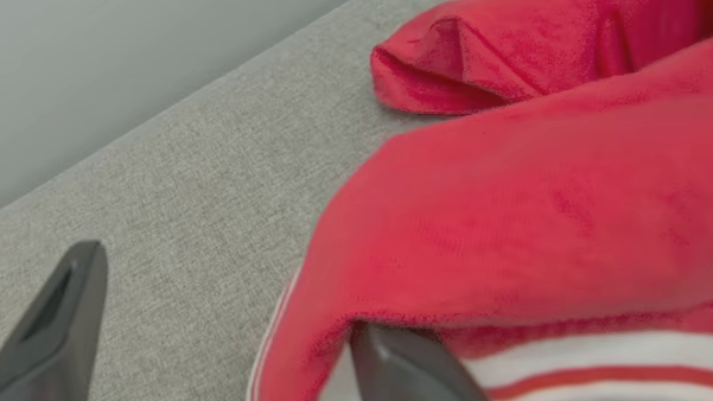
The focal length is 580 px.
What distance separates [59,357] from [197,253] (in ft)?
0.42

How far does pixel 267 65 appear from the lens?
259 millimetres

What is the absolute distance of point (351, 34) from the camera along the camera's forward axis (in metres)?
0.25

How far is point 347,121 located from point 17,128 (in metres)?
0.35

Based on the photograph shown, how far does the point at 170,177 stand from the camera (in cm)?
22.5

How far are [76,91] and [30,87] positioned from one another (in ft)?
0.12

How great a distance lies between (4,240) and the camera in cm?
22.8

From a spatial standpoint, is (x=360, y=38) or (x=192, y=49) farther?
(x=192, y=49)

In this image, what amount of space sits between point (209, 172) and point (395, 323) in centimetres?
15.1

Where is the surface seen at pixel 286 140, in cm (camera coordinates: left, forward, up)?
(2.6, 22.2, 2.2)

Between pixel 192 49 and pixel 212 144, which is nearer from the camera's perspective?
pixel 212 144

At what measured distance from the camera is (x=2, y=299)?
0.21 m

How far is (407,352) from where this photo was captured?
8.2cm

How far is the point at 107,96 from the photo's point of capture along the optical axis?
18.53 inches

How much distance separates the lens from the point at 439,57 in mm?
189

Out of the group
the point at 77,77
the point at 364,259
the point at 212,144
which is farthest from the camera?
the point at 77,77

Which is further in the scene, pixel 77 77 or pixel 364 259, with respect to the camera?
pixel 77 77

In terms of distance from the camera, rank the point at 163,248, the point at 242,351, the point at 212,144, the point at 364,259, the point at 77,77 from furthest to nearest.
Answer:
the point at 77,77 → the point at 212,144 → the point at 163,248 → the point at 242,351 → the point at 364,259

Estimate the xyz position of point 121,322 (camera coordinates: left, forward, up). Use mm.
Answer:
(79, 190, -42)

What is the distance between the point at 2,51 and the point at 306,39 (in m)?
0.27

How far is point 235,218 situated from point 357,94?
68 millimetres

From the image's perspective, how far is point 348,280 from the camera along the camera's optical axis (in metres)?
0.09

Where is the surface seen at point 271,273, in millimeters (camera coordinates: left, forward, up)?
(27, 189, -24)
